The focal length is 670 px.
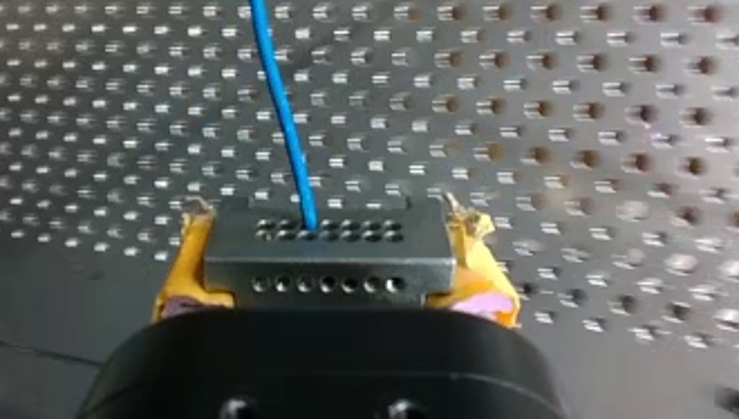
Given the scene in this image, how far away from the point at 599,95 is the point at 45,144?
0.307 metres

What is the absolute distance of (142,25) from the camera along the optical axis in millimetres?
367

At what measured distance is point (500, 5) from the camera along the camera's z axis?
1.015 ft

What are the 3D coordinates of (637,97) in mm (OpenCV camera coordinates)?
(115, -48, 299)

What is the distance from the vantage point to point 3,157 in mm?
404

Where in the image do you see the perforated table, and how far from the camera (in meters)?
[639, 90], 0.298 meters

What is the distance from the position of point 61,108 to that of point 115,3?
7.0cm

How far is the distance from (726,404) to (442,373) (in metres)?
0.276

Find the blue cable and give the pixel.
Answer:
(274, 79)

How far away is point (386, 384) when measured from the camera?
0.077 m

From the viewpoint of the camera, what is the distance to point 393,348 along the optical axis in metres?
0.083

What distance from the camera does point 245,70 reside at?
13.90 inches

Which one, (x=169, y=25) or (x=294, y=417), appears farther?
(x=169, y=25)

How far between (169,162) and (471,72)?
174 millimetres

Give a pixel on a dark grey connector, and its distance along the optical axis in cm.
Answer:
(325, 258), 11.2 cm

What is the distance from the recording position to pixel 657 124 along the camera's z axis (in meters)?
0.298

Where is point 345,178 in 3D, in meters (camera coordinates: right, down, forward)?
(-0.012, -0.016, 0.345)

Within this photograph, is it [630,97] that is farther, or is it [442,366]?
[630,97]

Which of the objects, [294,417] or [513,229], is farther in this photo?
[513,229]

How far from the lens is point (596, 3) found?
0.297m
